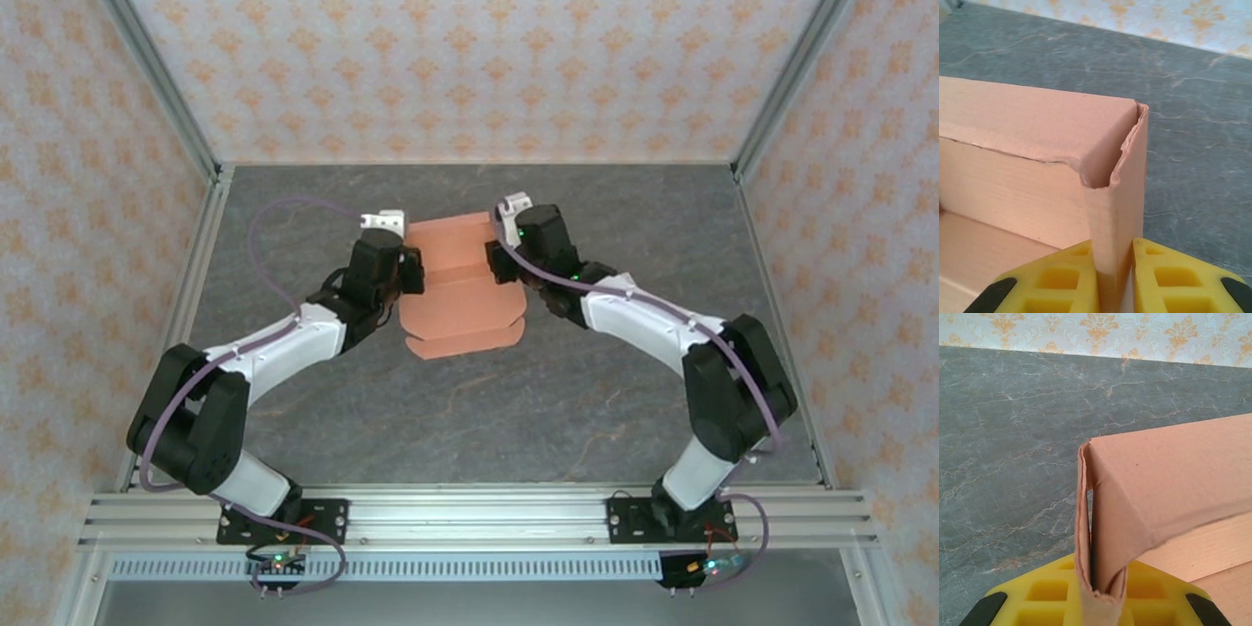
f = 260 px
**Within 4 cm, is the end effector aimed at the paper box near [1004, 169]? Reply YES or NO.**
NO.

**How far must the end effector move forward until its tips are level with the paper box near [1004, 169], in centimetres? Leave out the unit.**
5.0

